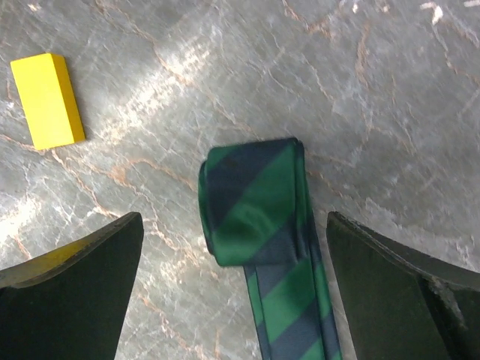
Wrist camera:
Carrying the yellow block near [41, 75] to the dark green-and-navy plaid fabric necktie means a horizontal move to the right in the frame.
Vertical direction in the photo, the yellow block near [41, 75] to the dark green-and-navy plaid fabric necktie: down.
